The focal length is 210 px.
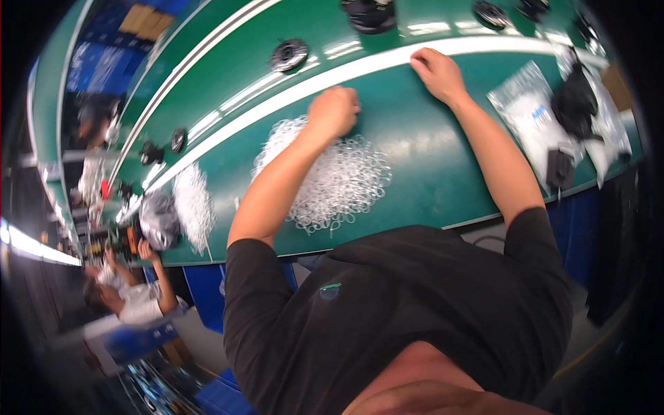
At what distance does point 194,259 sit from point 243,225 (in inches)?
20.49

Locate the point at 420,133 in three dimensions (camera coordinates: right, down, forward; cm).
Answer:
(17.9, -14.3, 36.0)

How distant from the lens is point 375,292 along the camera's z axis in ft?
0.789

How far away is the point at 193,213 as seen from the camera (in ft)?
1.969

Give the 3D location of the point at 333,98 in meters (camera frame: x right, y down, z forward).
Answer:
(0.011, -0.187, 0.327)

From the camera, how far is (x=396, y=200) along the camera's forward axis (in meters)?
0.393

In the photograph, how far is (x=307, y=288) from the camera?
0.287 metres

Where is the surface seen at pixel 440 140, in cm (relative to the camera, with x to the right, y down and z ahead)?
(21.8, -13.1, 34.8)

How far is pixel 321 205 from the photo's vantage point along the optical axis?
43.0cm

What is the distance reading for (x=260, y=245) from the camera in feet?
1.065

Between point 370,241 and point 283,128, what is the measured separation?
309mm

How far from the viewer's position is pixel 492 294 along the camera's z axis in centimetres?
16.1

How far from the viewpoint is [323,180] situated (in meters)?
0.415

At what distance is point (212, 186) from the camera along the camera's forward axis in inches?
23.05

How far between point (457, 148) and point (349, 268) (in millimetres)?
299

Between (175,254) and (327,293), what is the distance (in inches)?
31.44
